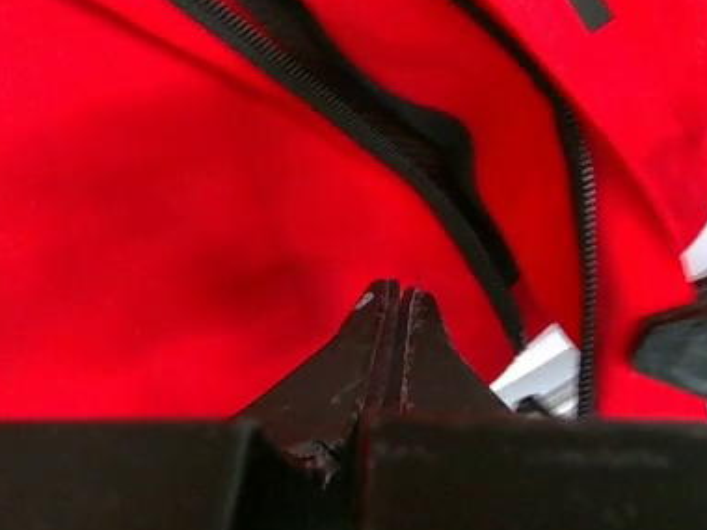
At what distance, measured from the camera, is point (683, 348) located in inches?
5.25

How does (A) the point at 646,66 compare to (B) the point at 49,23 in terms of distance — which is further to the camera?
(A) the point at 646,66

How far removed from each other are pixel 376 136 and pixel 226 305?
0.203 feet

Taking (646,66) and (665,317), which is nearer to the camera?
(665,317)

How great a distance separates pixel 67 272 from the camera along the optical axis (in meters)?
0.184

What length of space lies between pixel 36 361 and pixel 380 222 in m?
0.096

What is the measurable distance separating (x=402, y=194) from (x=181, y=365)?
77mm

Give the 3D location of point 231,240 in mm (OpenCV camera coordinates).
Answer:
(-32, -7, 202)

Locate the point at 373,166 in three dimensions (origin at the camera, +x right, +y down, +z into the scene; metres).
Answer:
(0.006, -0.029, 0.210)

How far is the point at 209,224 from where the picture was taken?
199mm

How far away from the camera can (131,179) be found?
0.615 ft

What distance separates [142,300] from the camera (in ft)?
0.637

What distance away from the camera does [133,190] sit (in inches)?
7.41

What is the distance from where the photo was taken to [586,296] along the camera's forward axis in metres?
0.155

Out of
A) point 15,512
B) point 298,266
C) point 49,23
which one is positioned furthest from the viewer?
point 298,266

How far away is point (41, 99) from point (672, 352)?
0.148 metres

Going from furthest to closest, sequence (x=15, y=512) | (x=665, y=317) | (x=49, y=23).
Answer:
(x=49, y=23) → (x=665, y=317) → (x=15, y=512)

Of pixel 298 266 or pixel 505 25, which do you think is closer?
pixel 505 25

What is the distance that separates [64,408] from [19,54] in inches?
3.33

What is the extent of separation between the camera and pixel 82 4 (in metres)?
0.171

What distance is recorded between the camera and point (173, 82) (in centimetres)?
18.5

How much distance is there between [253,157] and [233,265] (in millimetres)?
30

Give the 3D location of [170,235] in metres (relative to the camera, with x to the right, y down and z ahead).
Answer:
(-0.047, -0.008, 0.194)
